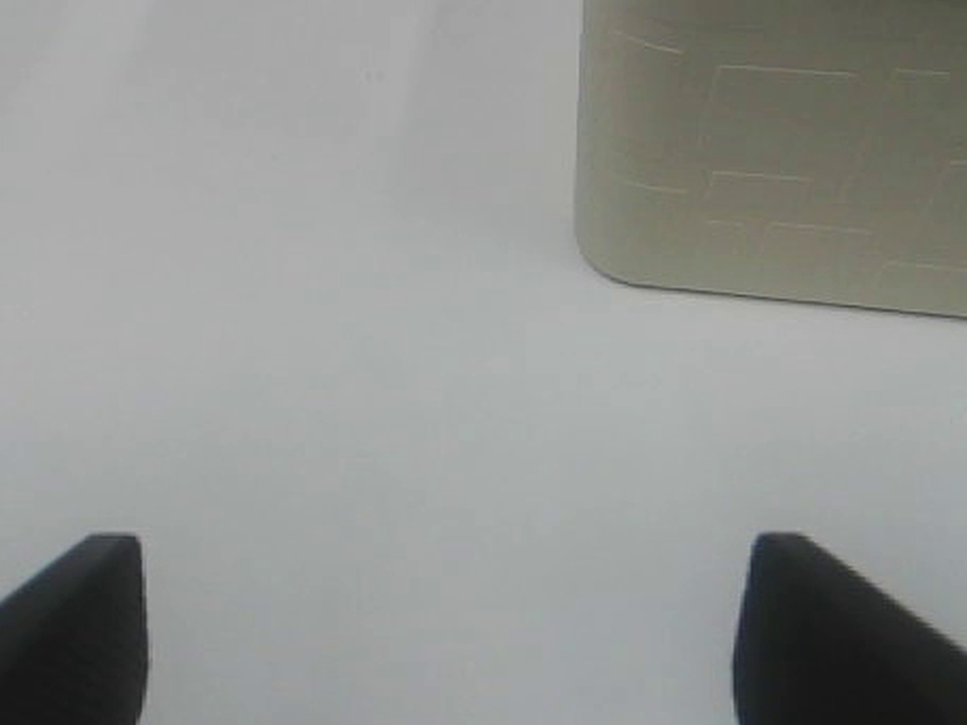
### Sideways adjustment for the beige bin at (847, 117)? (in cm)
15.4cm to the right

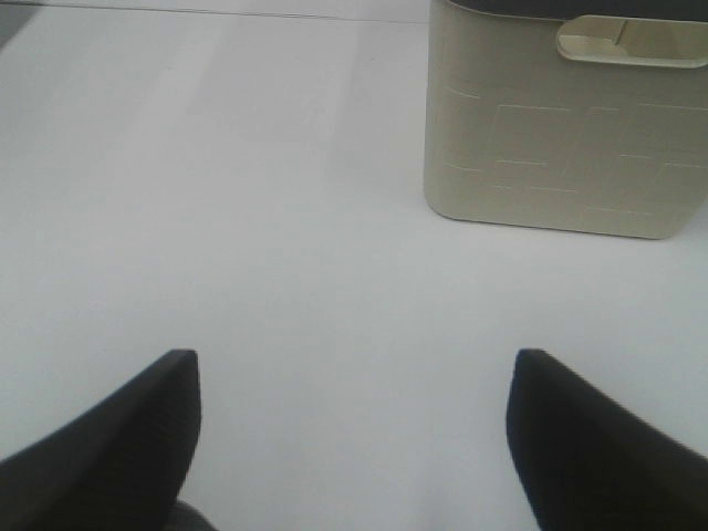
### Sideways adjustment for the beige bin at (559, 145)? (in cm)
15.3cm to the right

